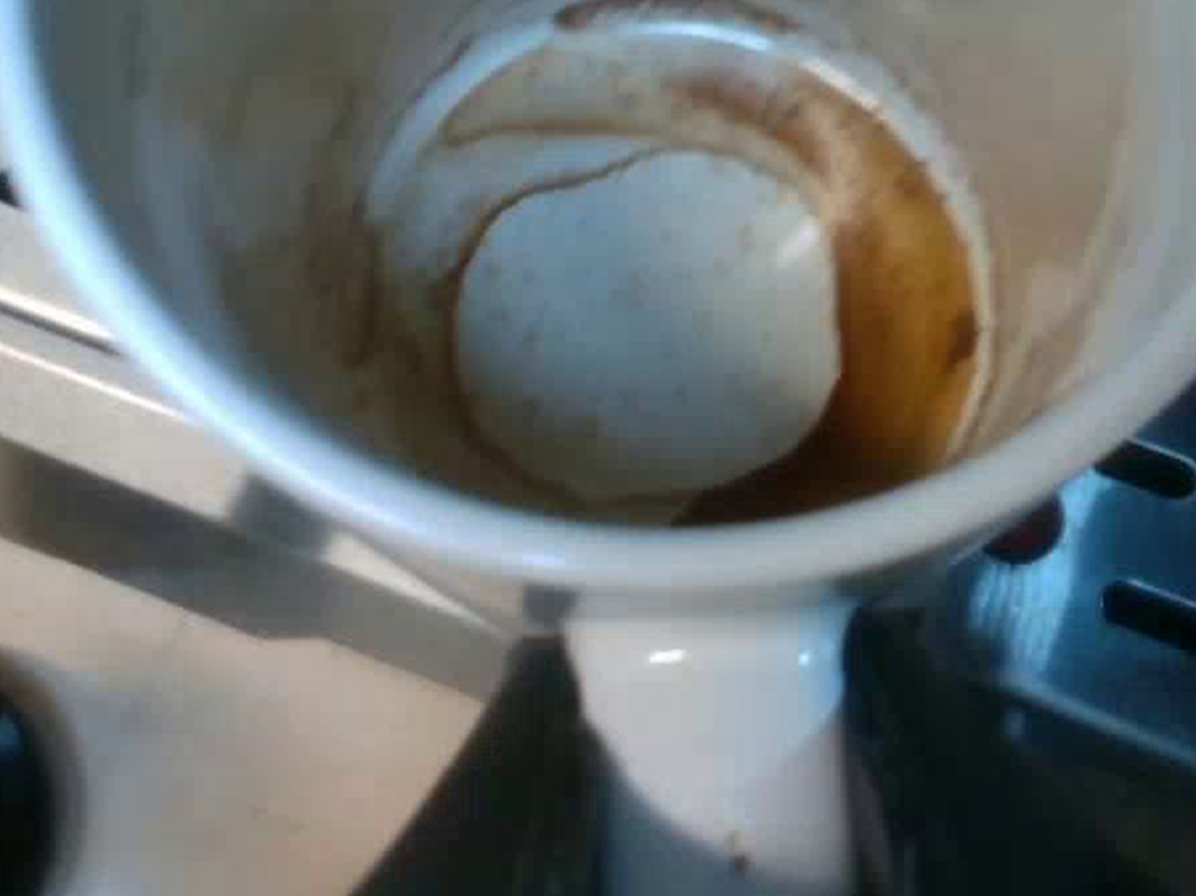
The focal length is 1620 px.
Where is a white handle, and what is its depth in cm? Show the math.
Position in the image: (714, 711)
Edges: (608, 797), (844, 793)
Size in the image = √((844 − 608)² + (797 − 793)²) = 236 px
True size ≈ 1.4 cm
Depth = focal length × true size ÷ size in the image = 1620 × 1.4 ÷ 236 = 9.6 cm
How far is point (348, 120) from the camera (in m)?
0.142
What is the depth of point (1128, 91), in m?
0.125
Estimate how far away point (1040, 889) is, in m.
0.078
